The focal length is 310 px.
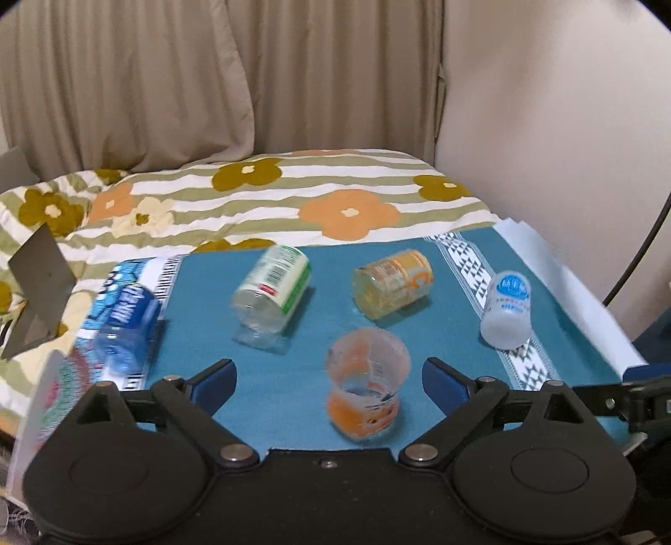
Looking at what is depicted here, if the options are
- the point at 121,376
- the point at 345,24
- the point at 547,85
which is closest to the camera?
the point at 121,376

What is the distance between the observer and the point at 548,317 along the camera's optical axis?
354 mm

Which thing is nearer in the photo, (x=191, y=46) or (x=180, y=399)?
(x=180, y=399)

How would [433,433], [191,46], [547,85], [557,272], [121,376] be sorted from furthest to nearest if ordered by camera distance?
[191,46]
[547,85]
[557,272]
[121,376]
[433,433]

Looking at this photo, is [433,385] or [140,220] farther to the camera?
[140,220]

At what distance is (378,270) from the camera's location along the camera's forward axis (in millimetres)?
324

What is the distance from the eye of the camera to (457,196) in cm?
95.4

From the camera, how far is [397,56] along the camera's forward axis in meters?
1.136

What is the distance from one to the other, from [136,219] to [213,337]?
33.39 inches

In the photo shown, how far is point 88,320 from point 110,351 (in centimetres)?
12.9

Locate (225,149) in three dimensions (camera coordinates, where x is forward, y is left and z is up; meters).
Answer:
(1.263, 0.475, 0.648)

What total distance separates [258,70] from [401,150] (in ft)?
2.688

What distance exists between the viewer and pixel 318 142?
1397 millimetres

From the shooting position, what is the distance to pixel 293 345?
326 mm

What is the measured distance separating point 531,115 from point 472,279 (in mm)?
796

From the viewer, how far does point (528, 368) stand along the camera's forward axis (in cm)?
29.8

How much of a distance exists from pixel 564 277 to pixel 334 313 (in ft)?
1.048

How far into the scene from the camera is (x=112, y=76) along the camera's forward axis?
35.69 inches

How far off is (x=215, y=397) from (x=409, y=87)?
62.59 inches

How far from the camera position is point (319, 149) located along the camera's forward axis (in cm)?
141.8

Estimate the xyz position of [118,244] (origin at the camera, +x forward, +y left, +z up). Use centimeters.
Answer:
(78.4, 64.2, 14.2)

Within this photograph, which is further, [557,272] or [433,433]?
[557,272]

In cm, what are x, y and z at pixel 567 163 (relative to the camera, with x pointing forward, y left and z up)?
(66.3, -69.9, 37.5)
